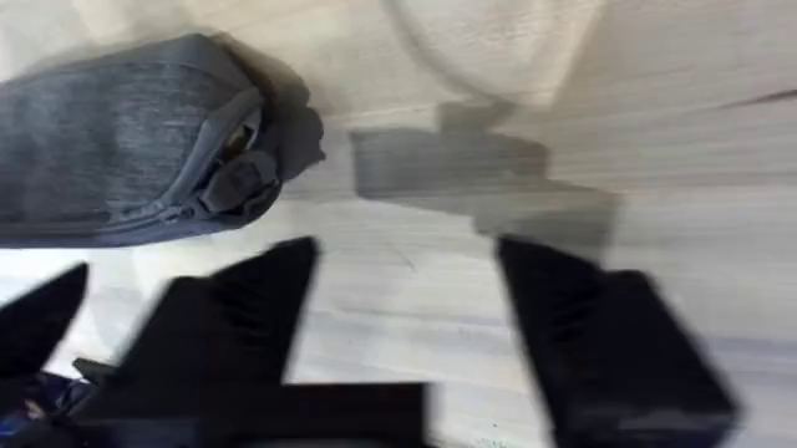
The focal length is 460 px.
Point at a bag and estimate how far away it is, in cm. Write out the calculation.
Pixel: (140, 163)
Endpoints: (116, 55), (146, 241)
Apparent size = sqrt((146 - 116)^2 + (241 - 55)^2) = 188 px
Actual size ≈ 7.8 cm
Distance from the camera = focal length * actual size / apparent size = 460 * 7.8 / 188 = 19.1 cm
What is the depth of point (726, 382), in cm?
21.7
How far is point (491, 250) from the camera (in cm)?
22.5
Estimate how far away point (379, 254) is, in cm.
25.8
